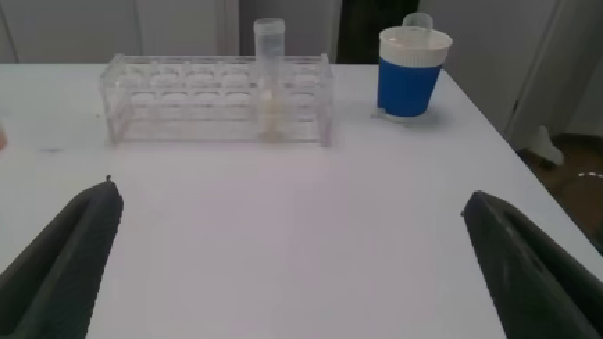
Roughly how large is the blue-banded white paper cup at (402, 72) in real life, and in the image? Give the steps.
Real span: about 11.7 cm
Edges: (386, 115), (425, 14)
Apparent span = sqrt((425 - 386)^2 + (115 - 14)^2) = 108 px
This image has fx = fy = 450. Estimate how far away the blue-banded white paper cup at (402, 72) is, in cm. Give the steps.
Distance from the camera = focal length * real span / apparent span = 450 * 11.7 / 108 = 48.8 cm
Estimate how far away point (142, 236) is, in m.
0.376
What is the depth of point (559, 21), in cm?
137.8
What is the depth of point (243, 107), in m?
0.493
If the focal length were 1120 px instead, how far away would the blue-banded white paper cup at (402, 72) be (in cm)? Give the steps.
Distance from the camera = focal length * real span / apparent span = 1120 * 11.7 / 108 = 121.3 cm
